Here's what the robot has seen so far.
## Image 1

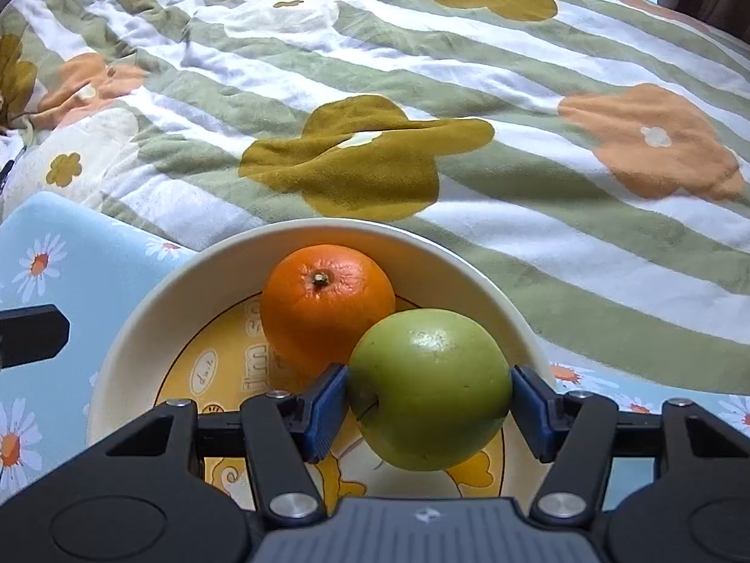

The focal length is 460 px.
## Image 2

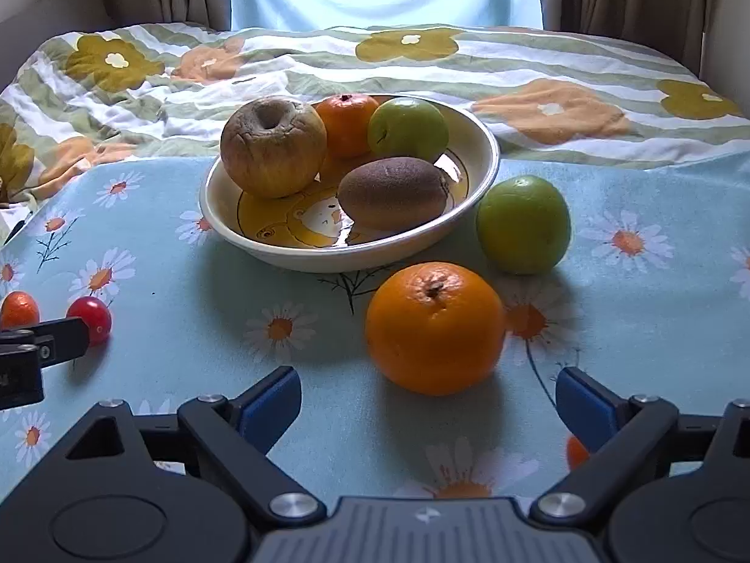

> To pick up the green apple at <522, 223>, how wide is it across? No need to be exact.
2 inches
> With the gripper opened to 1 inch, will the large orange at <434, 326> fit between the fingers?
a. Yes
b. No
b. No
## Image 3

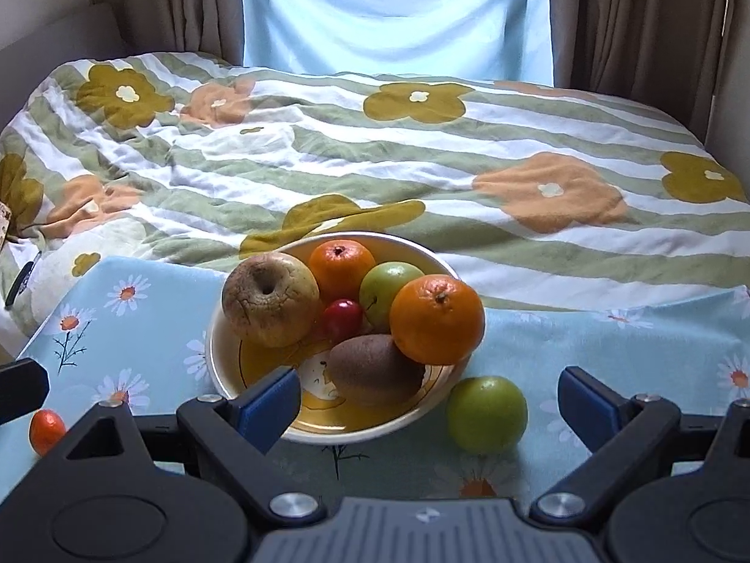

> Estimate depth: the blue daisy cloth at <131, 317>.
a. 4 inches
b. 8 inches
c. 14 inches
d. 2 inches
c. 14 inches
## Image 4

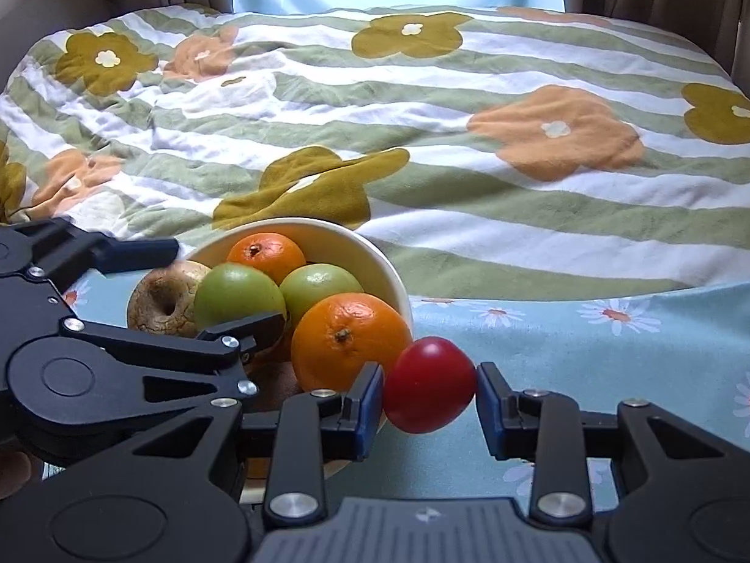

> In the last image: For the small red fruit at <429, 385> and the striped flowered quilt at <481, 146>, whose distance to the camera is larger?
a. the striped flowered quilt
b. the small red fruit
a. the striped flowered quilt
